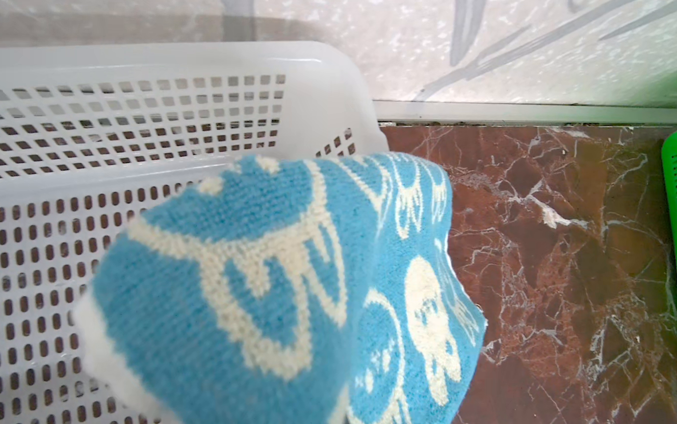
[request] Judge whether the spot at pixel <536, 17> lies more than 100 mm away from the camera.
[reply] yep
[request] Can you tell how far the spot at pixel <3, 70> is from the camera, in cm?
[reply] 15.6
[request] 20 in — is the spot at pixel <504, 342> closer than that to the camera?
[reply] yep
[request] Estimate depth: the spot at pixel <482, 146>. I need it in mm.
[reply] 382
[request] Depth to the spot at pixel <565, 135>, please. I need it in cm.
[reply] 42.4
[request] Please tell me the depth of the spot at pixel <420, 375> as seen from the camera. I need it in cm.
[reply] 17.4
